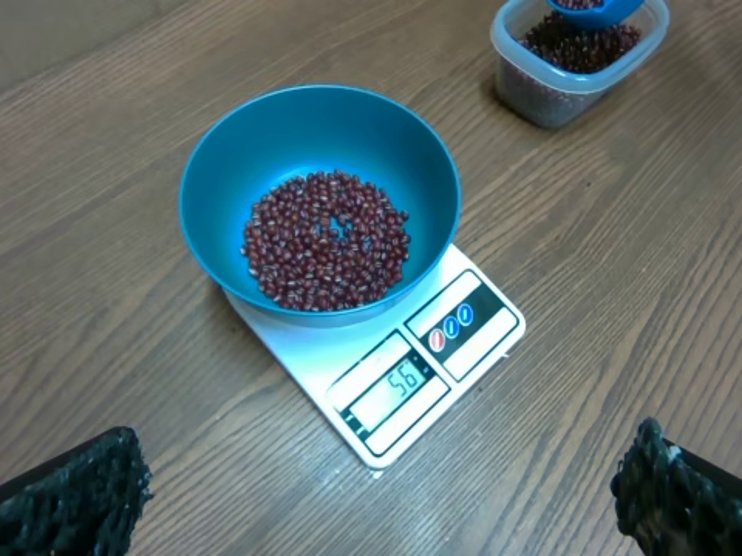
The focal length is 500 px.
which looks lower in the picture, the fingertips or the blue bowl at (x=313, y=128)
The fingertips
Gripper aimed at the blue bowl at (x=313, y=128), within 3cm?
No
